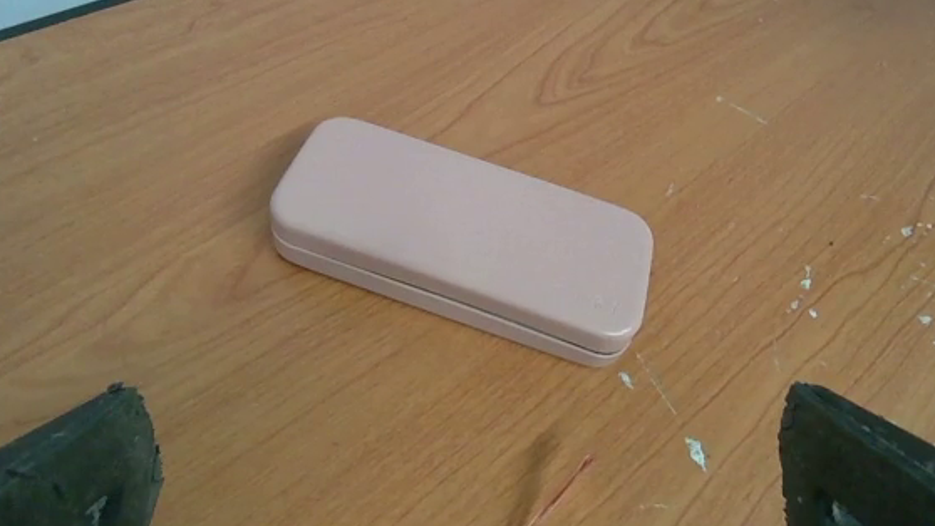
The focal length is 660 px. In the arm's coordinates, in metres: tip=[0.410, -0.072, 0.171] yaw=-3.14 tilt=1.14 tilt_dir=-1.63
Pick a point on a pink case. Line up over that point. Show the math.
Pink case: pixel (461, 238)
Going straight down, the gripper lands: below the image
Offset right in the image ≈ 0.014 m
Offset up in the image ≈ 0.128 m
Image right, in the arm's axes = (cos(yaw), sin(yaw)) = (cos(-3.14), sin(-3.14)) = (-1.000, -0.002)
Image up, in the arm's axes = (-sin(yaw), cos(yaw)) = (0.002, -1.000)
Move = offset right · image right + offset up · image up = 0.014 · (-1.000, -0.002) + 0.128 · (0.002, -1.000) = (-0.014, -0.128) m
Goal = tip + move = (0.410, -0.072) + (-0.014, -0.128) = (0.396, -0.200) m
Distance to move = √((-0.014)² + (-0.128)²) = 0.129 m
Lined up before the move (within 0.02 m)? 0.129 ≥ 0.02, so no
